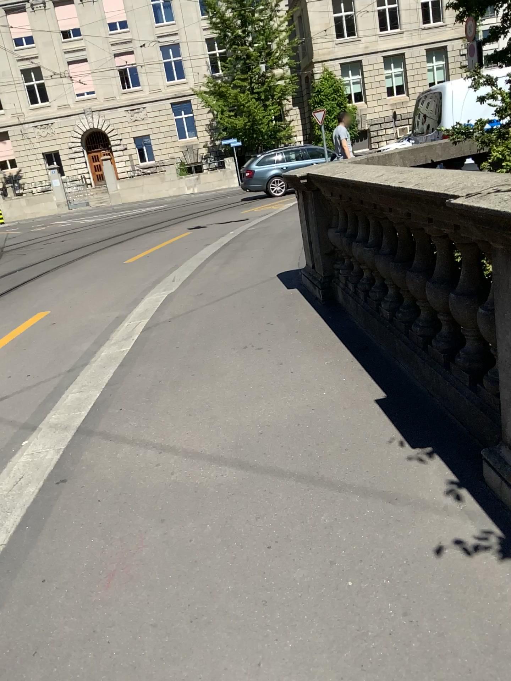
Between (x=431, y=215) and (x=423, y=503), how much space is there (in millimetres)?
1137

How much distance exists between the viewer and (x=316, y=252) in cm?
485

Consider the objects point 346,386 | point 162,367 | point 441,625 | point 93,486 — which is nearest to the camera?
point 441,625

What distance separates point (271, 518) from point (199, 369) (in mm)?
1761

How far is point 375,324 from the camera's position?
147 inches

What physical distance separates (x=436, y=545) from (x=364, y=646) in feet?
1.50

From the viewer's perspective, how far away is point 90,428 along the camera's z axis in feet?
10.6

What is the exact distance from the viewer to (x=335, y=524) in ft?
6.76

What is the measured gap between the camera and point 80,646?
5.77 feet

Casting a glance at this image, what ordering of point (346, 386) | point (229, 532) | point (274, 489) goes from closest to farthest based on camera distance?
point (229, 532), point (274, 489), point (346, 386)

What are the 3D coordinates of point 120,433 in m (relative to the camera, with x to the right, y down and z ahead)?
(-0.75, 0.52, 3.10)

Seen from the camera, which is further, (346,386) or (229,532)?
(346,386)

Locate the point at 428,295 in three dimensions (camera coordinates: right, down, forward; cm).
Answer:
(83, -21, 274)

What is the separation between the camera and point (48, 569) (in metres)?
2.15

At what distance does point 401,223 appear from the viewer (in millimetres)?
2838

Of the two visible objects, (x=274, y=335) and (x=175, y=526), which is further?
(x=274, y=335)

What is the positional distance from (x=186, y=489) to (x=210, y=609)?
720mm

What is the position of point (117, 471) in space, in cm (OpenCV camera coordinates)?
(-67, 64, 273)

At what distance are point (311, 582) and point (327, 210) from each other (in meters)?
3.27

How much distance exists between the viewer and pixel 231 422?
2990 mm

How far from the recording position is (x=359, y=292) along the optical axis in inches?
161

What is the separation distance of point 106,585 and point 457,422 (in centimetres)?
157
